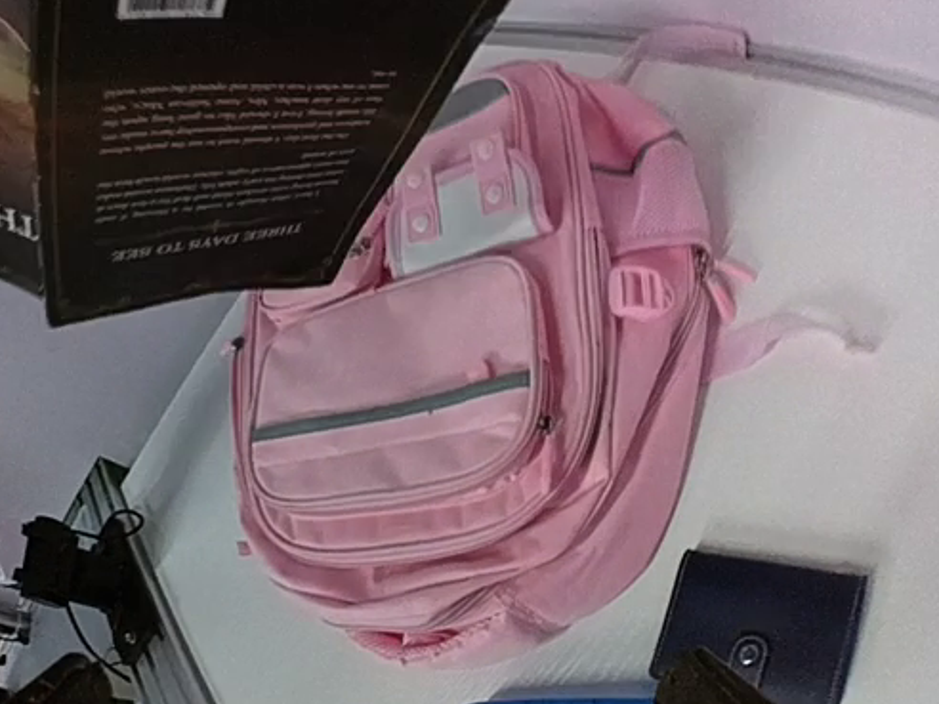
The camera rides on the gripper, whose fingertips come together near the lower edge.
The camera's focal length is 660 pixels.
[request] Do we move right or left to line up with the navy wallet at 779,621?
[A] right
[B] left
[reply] [A]
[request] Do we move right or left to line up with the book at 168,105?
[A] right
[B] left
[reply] [B]
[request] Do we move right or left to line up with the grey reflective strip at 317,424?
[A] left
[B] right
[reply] [A]
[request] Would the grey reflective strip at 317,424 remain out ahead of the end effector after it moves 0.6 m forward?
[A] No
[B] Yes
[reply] [A]
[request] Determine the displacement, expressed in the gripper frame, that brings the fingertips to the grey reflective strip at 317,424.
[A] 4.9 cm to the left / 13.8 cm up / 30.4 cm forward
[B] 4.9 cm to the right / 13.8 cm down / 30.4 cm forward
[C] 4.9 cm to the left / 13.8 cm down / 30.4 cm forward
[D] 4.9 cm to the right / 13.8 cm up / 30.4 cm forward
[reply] [C]
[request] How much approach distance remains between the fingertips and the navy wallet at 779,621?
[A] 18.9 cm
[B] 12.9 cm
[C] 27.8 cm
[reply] [B]
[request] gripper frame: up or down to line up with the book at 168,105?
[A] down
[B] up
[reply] [B]
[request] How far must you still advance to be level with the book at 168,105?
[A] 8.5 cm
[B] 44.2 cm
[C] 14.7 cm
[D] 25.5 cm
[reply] [C]
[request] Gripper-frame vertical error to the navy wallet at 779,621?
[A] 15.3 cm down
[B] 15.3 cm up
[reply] [A]
